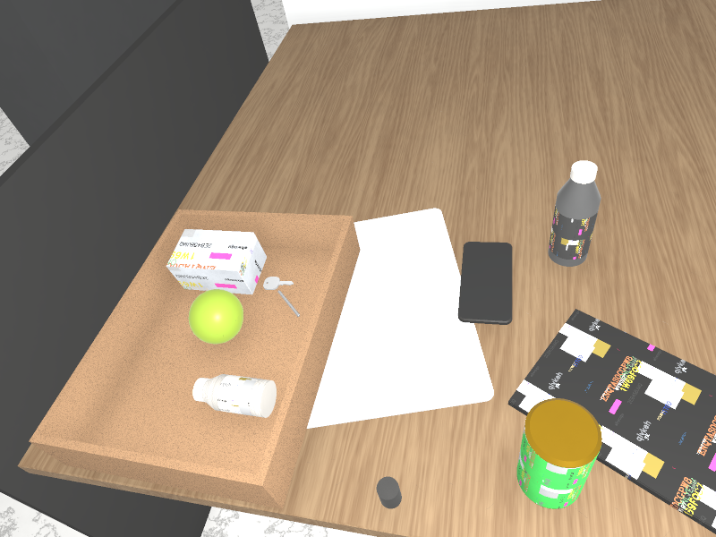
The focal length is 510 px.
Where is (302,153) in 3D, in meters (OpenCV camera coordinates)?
(-0.113, -0.231, 1.035)

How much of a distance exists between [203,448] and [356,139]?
2.150 ft

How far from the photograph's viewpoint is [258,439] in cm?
63.4

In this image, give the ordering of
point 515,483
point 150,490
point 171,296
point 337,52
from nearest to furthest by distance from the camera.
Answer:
point 515,483 < point 150,490 < point 171,296 < point 337,52

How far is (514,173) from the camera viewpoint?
891 millimetres

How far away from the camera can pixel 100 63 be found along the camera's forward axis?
1.351 m

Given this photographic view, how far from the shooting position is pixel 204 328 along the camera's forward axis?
69.2 cm

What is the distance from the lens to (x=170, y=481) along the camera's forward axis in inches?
23.52

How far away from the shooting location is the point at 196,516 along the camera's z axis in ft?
4.295

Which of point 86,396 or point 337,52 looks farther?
point 337,52

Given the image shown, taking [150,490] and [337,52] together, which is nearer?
[150,490]

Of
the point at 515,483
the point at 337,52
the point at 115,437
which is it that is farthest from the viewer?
the point at 337,52

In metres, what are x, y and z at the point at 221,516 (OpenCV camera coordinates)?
(-0.361, 0.656, 1.359)

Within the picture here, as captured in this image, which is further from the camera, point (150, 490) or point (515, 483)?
point (150, 490)

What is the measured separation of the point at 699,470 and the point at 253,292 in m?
0.604

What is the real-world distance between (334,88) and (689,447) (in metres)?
0.973

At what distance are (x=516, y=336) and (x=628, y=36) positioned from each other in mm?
844

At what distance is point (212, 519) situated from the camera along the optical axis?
1358 mm

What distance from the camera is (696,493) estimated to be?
1.687ft

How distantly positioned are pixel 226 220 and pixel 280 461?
413 millimetres

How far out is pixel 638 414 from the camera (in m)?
0.575

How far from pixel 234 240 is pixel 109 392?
275mm

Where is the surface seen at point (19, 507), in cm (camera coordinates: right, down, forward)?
(-96.7, 68.4, 146.8)
